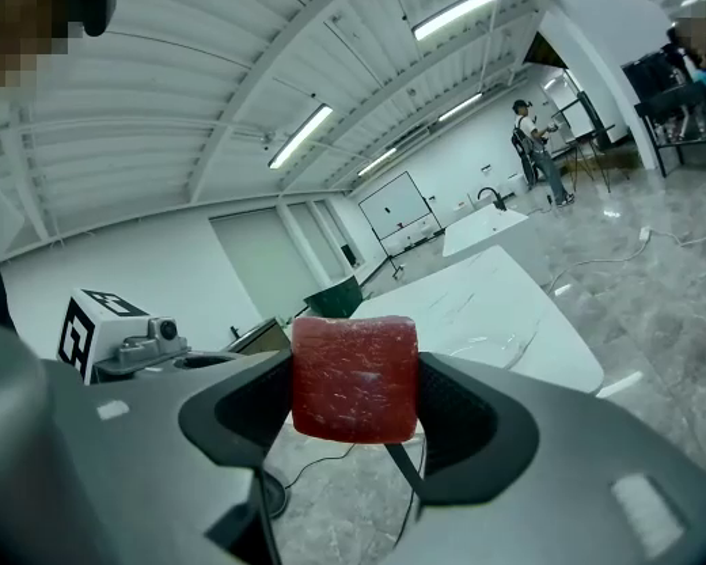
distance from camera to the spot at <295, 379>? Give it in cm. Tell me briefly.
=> The range from the camera to the spot at <295, 379> is 8.9 cm.
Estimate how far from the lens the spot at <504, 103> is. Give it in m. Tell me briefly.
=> From the lens, the spot at <504, 103> is about 3.079 m away.
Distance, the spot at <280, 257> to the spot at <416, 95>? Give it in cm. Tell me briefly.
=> Measured in 3D, the distance from the spot at <280, 257> to the spot at <416, 95> is 428.9 cm.
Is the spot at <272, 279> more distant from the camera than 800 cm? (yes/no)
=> No
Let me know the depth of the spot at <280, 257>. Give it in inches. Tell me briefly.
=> The estimated depth of the spot at <280, 257> from the camera is 156.5 in.
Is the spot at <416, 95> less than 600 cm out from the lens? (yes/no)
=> Yes
